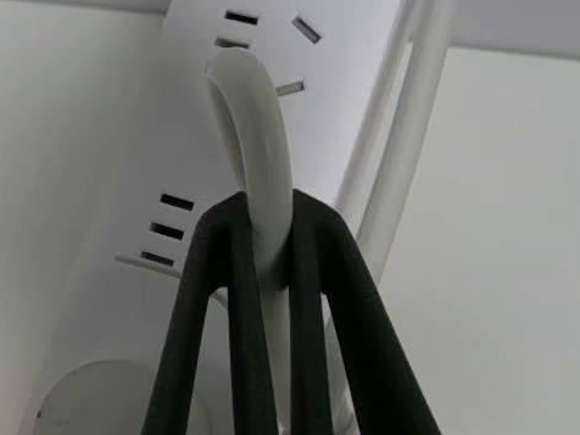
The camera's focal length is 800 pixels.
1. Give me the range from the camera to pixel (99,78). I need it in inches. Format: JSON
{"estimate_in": 16.4}
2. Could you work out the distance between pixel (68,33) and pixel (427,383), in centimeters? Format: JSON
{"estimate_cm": 26.1}
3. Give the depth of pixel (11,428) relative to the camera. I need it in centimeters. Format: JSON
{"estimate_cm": 34.3}
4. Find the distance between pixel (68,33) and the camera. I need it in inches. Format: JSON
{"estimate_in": 16.9}
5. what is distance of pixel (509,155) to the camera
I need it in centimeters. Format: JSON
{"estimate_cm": 39.0}
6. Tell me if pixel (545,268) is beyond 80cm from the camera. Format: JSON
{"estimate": false}
